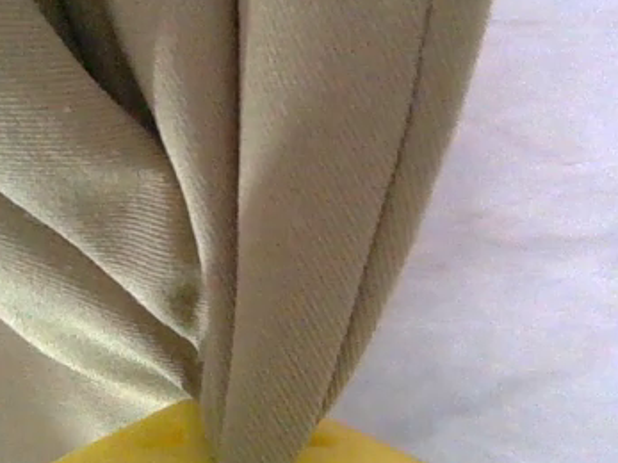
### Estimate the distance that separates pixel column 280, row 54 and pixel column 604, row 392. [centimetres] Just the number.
10.4

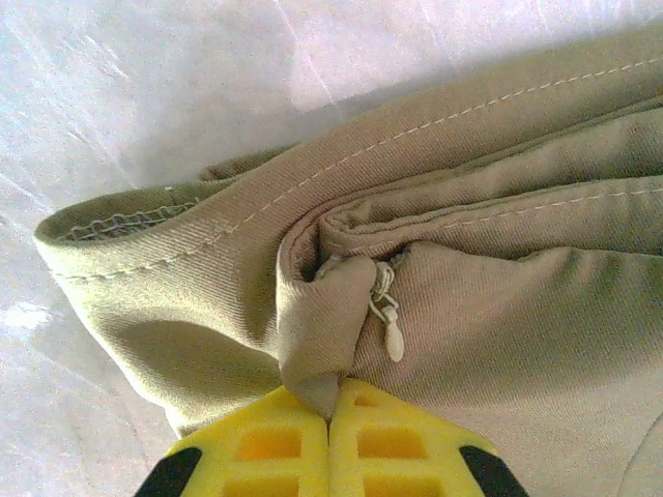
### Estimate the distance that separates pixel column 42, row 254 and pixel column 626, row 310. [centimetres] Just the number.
12.2

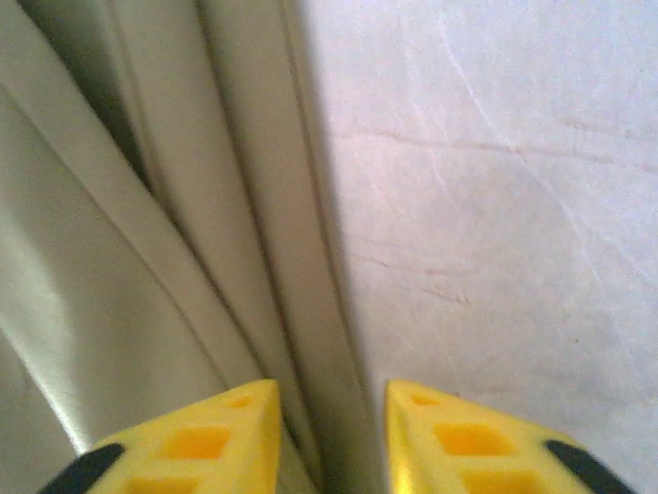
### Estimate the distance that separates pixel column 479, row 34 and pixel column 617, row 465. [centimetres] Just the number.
10.0

